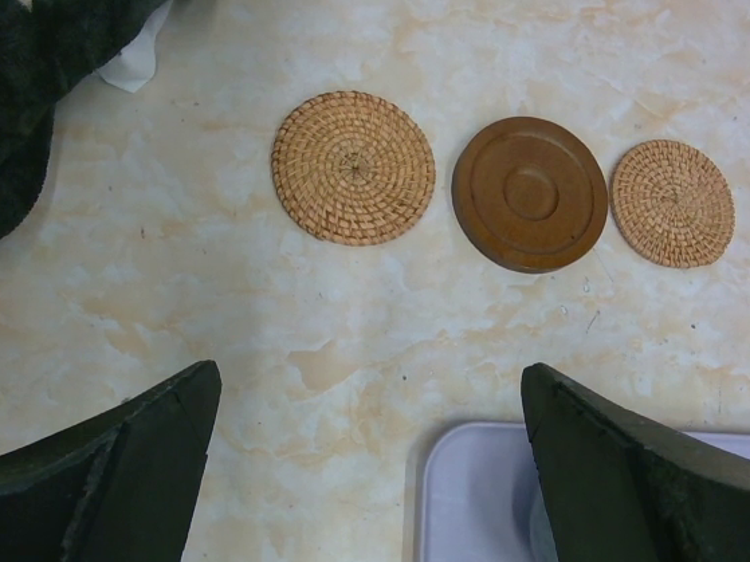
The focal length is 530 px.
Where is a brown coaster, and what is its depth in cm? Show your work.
Position in the image: (529, 184)
Endpoints: (473, 139), (585, 251)
Size in pixels = √((585 − 473)² + (251 − 139)²) = 158 px
Real size ≈ 10.6 cm
Distance from the camera = focal length × real size ÷ size in pixels = 530 × 10.6 ÷ 158 = 35.6 cm
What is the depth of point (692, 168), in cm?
38.2
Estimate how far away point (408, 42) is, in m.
0.368
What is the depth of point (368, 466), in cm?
31.2
